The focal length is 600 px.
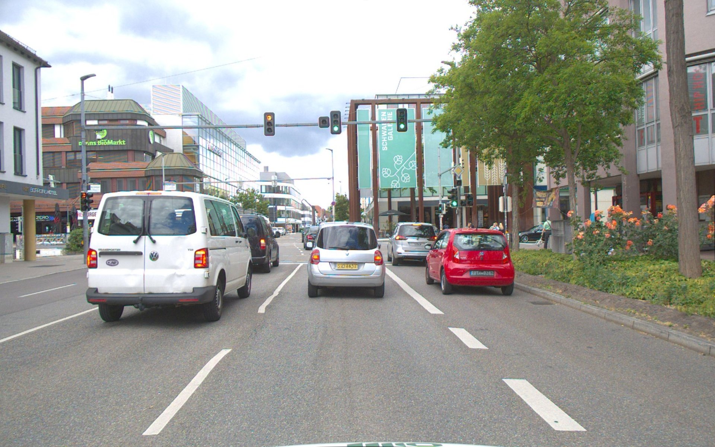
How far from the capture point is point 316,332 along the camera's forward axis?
335 inches

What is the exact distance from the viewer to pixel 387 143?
58295 mm

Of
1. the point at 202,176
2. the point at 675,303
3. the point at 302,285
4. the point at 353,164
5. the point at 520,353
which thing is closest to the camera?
the point at 520,353

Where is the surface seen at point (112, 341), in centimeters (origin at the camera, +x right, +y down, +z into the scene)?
(-332, 154, 796)

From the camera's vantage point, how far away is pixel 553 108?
14.9 meters

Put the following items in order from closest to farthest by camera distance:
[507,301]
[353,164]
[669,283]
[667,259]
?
[669,283] → [507,301] → [667,259] → [353,164]

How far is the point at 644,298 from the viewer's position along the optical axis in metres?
11.1

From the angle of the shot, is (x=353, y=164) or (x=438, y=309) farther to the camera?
(x=353, y=164)

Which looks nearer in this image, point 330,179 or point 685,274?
point 685,274

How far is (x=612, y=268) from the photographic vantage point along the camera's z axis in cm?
1317

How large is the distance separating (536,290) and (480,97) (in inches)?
261

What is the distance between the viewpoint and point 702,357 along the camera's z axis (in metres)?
7.13

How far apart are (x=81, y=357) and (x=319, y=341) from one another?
286 centimetres

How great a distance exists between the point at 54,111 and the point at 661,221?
2963 inches

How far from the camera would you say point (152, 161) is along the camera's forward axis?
254 feet

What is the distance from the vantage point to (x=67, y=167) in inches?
2768

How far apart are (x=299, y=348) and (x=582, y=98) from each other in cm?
1003

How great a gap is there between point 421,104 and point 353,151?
7.93 metres

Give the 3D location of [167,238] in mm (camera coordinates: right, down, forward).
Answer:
(-2868, 261, 8822)

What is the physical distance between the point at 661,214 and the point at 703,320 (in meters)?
5.68

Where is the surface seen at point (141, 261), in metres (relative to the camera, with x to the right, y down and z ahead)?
(-3.22, 0.58, 8.74)

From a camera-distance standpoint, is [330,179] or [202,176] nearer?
[330,179]

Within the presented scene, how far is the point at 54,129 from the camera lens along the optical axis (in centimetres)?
7243
